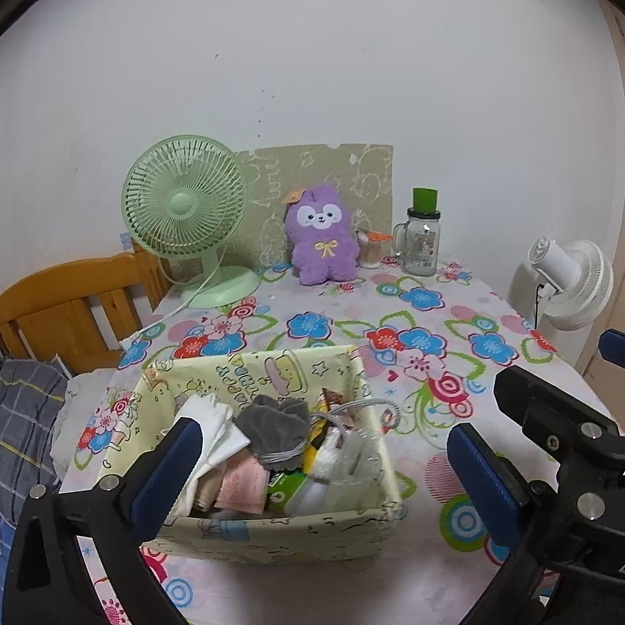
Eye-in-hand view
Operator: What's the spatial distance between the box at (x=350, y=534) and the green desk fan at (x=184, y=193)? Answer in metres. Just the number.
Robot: 0.462
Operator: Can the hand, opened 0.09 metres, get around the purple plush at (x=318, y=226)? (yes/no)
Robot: no
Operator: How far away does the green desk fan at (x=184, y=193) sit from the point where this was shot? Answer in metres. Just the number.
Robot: 0.376
